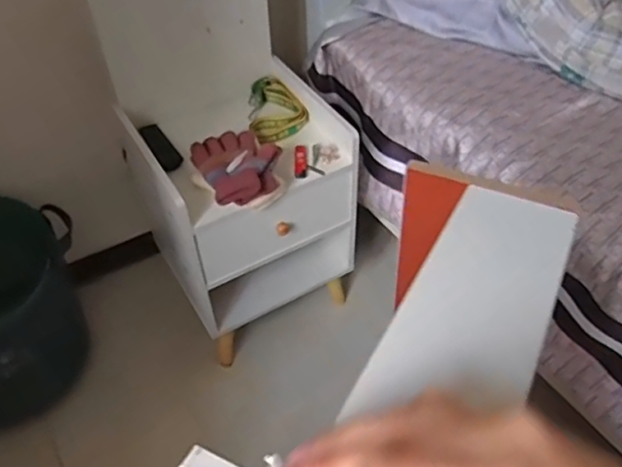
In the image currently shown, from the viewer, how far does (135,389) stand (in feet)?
3.845

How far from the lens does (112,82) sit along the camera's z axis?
100.0 cm

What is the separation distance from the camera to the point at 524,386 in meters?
0.287

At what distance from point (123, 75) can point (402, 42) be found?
49.8cm

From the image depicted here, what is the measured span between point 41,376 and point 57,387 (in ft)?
0.115

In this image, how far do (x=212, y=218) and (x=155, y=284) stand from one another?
13.95 inches

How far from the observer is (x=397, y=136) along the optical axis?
99.3cm

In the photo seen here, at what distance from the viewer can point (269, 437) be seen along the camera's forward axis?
119.2 cm

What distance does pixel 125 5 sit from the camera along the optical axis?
92.2 cm

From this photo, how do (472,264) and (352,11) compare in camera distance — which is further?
(352,11)

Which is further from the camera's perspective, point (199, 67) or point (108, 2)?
point (199, 67)

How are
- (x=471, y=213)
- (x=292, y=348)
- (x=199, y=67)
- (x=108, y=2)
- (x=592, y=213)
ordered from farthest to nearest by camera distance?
(x=292, y=348) > (x=199, y=67) > (x=108, y=2) > (x=592, y=213) > (x=471, y=213)

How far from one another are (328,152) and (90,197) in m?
0.444

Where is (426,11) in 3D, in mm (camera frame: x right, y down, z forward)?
(209, -399, 1042)

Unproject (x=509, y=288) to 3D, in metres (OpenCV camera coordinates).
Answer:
(0.118, 0.033, 0.341)

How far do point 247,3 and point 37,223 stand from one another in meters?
0.535

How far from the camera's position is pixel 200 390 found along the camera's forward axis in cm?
118.6

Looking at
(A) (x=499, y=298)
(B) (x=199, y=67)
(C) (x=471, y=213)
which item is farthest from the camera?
(B) (x=199, y=67)

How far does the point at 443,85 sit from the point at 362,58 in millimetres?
166

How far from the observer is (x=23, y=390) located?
3.571 ft

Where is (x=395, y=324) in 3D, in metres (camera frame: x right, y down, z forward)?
(0.046, 0.049, 0.314)

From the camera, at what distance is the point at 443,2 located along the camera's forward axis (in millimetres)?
1030

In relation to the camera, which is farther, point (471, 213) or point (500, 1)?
point (500, 1)
